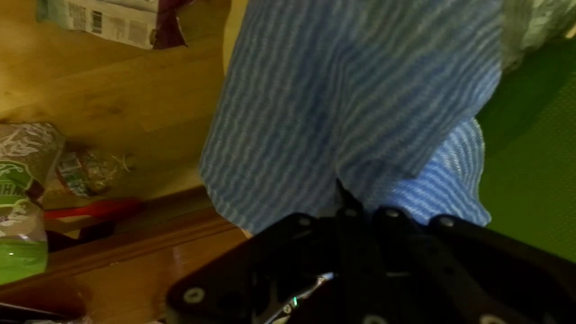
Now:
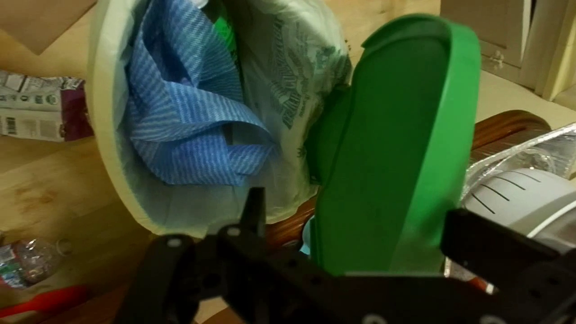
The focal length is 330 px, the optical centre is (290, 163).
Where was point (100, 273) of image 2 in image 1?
[156, 190]
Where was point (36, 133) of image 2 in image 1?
[123, 35]
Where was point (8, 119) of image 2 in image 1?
[94, 14]
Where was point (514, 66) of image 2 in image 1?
out of view
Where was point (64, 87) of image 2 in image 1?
out of view
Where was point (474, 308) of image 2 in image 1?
on the gripper
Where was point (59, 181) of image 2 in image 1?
[131, 92]
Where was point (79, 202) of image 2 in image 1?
[149, 117]
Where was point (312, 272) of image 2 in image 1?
on the gripper
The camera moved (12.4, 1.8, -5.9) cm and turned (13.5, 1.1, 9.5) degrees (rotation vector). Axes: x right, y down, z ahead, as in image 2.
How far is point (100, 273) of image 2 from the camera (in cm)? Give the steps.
Same point in image 1: (156, 190)
Lens distortion: small
Corrected for the turn = (156, 190) rotated by (-13.5, -1.1, -9.5) degrees = (154, 296)
Parallax in x = 154 - 100 = 54 px
Pixels from centre = 154 - 290 = -136 px
Depth = (focal length * move right - pixels from centre * move ahead) / parallax = (330 * 12.4 - (-136) * (-5.9)) / 54 = (4092 - 802.4) / 54 = 3289.6 / 54 = 60.9 cm
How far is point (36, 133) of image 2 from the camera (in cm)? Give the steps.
Same point in image 1: (123, 35)
Lens distortion: small
Corrected for the turn = (123, 35) rotated by (-13.5, -1.1, -9.5) degrees = (112, 145)
Parallax in x = 112 - 36 = 76 px
Pixels from centre = 112 - 290 = -178 px
Depth = (focal length * move right - pixels from centre * move ahead) / parallax = (330 * 12.4 - (-178) * (-5.9)) / 76 = (4092 - 1050.2) / 76 = 3041.8 / 76 = 40.0 cm
